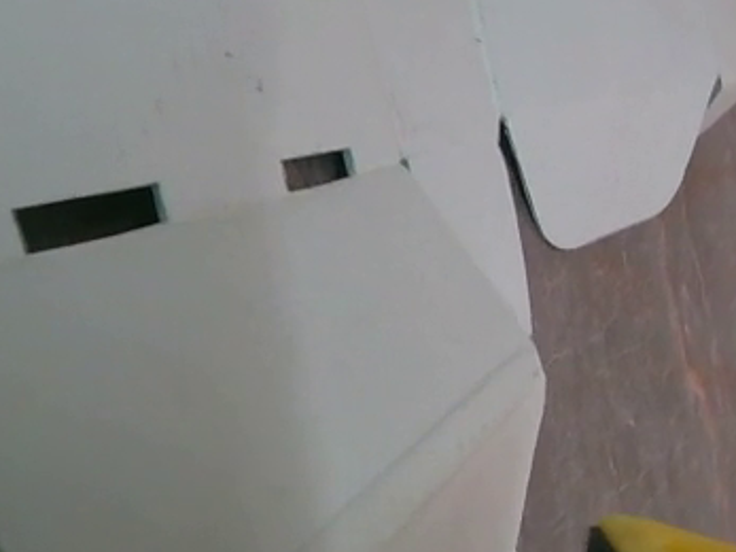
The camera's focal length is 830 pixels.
How much distance separates the camera from the spot at pixel x=654, y=332?
Answer: 260 mm
Is the spot at pixel x=435, y=132 nearer the camera than the spot at pixel x=198, y=506 is? True or false?
Answer: false
Along the viewing direction, how far away is the spot at pixel x=7, y=317?
Answer: 85 mm
I need to know: is the spot at pixel x=170, y=211 over 200 mm from the camera? True or false?
Answer: false
How far is the spot at pixel x=96, y=45 from where the picture was taken?
Answer: 104 mm
Are the camera and the spot at pixel x=450, y=124 separated by more than 100 mm? True or false?
Answer: true
